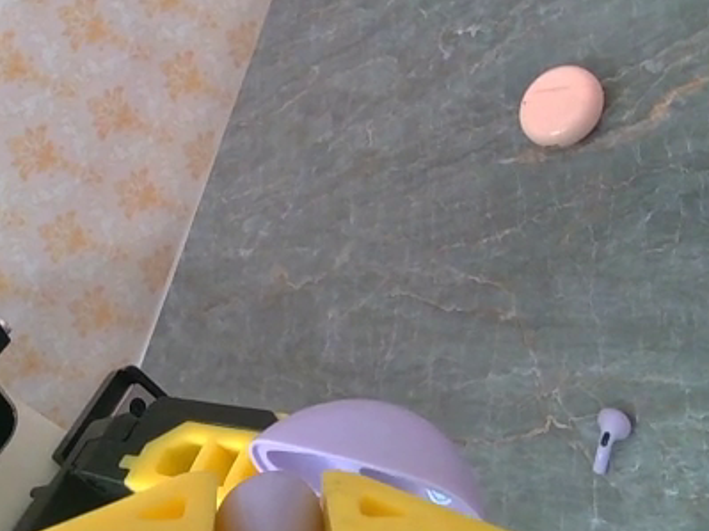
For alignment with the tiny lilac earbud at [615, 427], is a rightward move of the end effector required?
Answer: Yes
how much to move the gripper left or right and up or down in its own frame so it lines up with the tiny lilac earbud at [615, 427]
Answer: 166 mm to the right / 155 mm down
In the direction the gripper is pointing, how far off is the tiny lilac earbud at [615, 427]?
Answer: Approx. 195 mm
